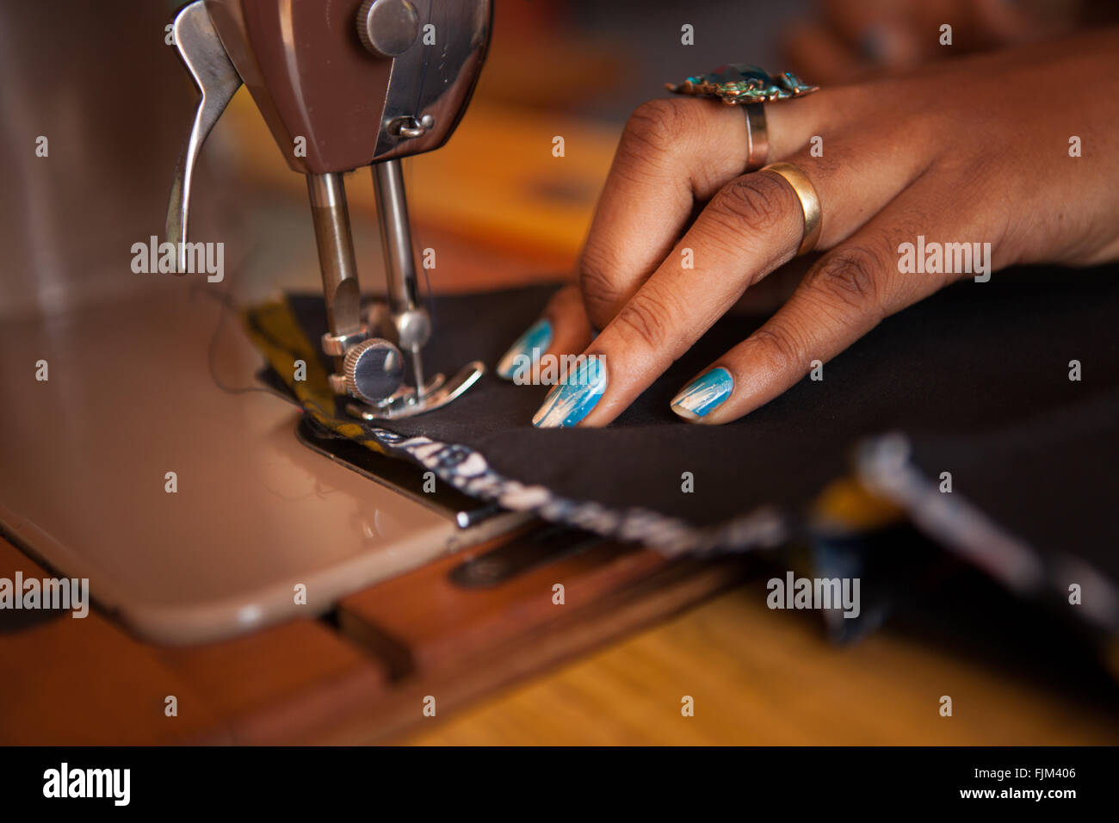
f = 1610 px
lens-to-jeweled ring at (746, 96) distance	0.333 meters
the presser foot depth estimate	0.331 meters
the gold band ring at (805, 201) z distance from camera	0.327 meters
